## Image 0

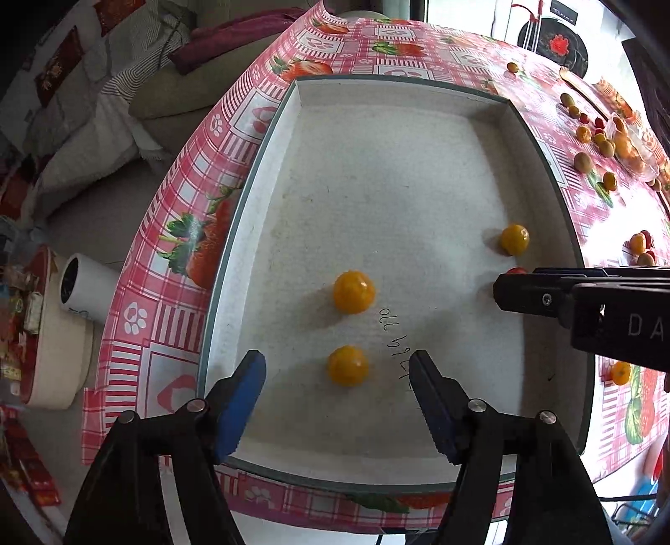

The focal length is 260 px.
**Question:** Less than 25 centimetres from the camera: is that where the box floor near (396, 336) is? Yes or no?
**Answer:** yes

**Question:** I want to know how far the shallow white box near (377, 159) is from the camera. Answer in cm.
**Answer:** 17.5 centimetres

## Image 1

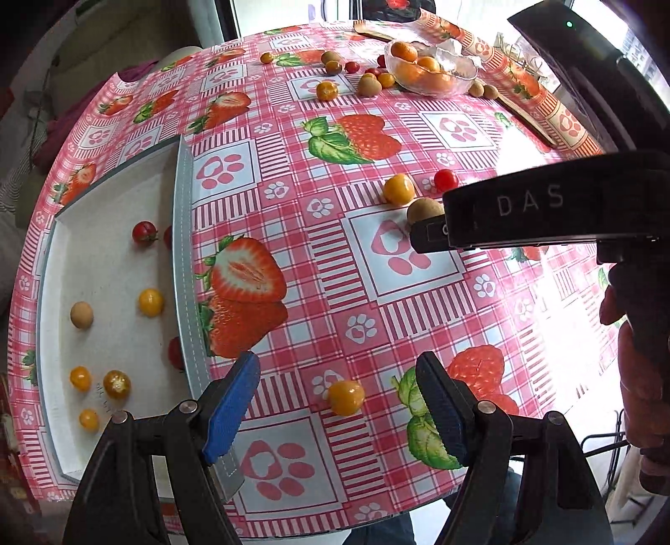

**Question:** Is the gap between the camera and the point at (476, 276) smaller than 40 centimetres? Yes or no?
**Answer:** yes

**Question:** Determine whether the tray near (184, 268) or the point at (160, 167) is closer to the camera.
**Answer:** the tray near (184, 268)

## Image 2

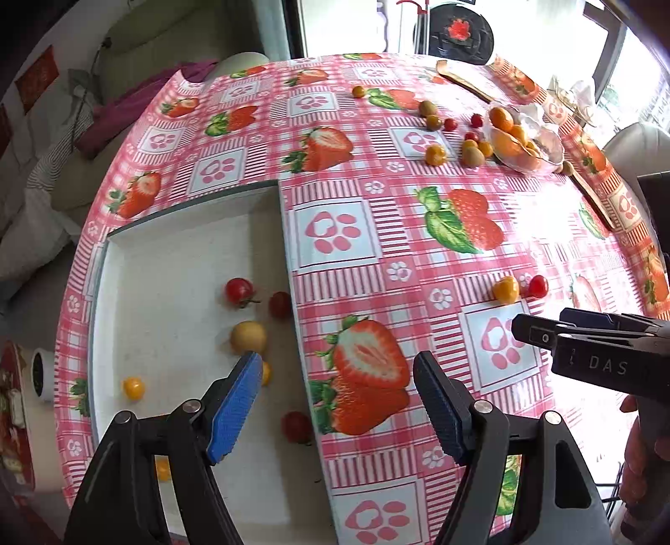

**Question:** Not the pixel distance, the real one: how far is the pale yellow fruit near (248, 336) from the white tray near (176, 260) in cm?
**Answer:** 12.4 centimetres

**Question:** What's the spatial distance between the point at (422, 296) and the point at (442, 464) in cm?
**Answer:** 13.5 centimetres

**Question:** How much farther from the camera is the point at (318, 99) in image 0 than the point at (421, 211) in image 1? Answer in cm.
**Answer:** 4.0 centimetres

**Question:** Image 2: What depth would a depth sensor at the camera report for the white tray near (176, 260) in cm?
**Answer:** 21.5 centimetres

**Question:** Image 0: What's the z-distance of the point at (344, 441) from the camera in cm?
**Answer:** 11.8 centimetres

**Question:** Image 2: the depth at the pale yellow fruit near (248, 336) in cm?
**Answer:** 16.4 centimetres

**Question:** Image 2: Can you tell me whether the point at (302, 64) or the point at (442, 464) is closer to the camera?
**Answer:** the point at (442, 464)

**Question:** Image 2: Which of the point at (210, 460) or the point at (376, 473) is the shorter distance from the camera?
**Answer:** the point at (210, 460)

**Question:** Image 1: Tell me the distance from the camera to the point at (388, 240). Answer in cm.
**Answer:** 17.8 centimetres

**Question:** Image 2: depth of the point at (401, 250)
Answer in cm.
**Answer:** 21.3 centimetres

